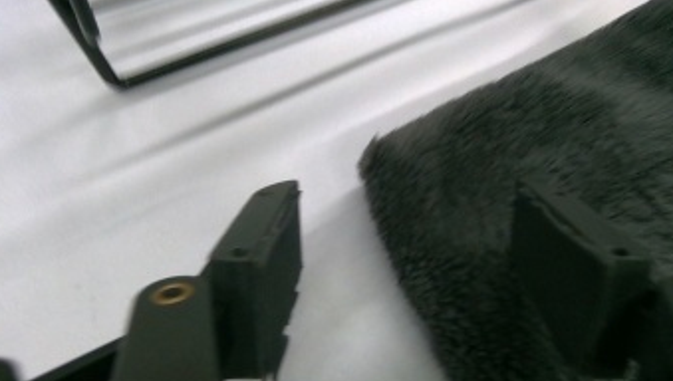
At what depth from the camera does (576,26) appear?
0.175 m

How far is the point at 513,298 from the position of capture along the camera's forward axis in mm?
94

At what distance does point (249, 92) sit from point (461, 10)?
9.3cm

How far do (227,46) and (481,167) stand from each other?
9.5cm

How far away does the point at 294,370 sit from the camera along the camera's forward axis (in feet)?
0.360

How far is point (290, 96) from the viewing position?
14.4 cm

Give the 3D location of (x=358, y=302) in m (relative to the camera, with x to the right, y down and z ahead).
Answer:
(0.006, 0.031, 0.118)

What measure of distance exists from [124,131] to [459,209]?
0.100 m

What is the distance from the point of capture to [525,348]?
0.089 m

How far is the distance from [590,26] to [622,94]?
0.069m

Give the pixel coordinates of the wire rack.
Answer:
(239, 10)

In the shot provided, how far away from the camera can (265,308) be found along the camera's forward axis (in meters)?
0.071

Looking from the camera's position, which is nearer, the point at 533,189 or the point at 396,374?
the point at 533,189

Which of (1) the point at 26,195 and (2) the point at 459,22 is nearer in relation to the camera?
(1) the point at 26,195

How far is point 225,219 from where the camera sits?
12.4 centimetres

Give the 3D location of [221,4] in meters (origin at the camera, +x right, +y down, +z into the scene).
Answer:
(-0.041, -0.067, 0.156)

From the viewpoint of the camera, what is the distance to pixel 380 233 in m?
0.116

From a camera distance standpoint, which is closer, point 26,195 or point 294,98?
point 26,195
